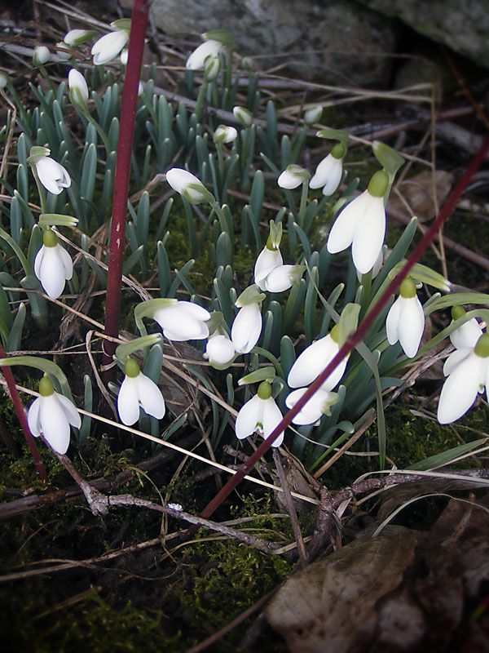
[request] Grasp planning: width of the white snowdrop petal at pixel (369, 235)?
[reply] 0.8 cm
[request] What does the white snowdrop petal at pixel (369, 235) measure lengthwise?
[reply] 2.2 cm
